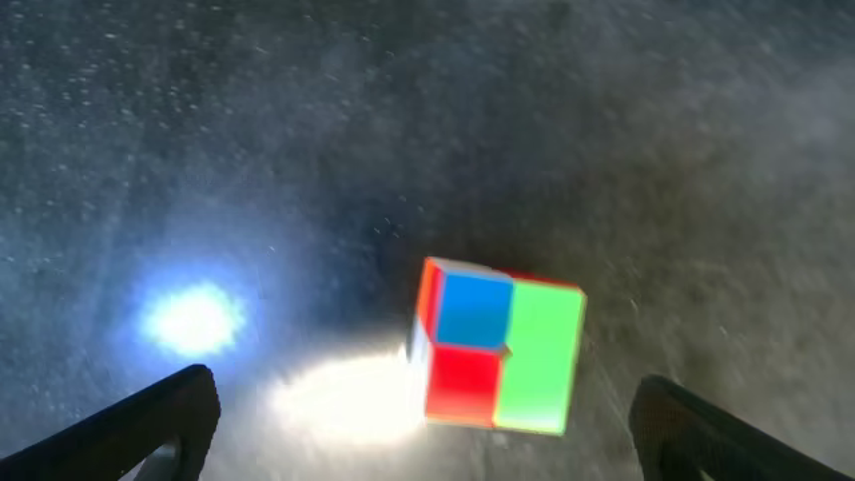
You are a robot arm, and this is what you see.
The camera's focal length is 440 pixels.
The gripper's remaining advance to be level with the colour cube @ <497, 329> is 1.6 in.
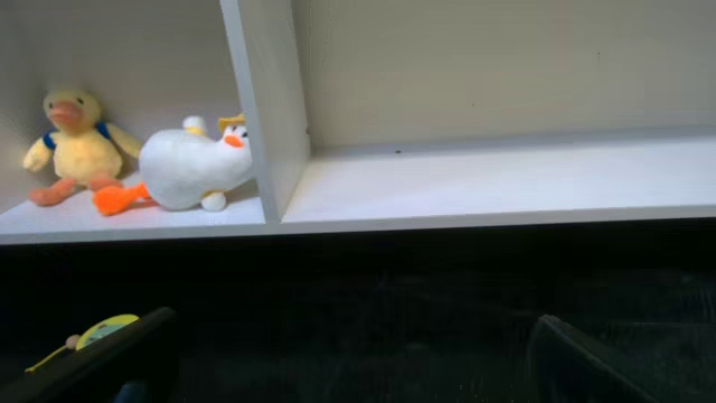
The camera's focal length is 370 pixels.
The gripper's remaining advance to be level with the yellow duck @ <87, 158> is 11.9 in.
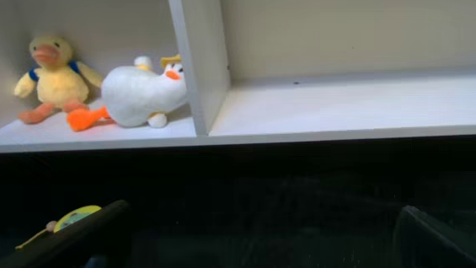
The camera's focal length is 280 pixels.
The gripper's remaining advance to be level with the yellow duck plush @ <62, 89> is 11.9 in.
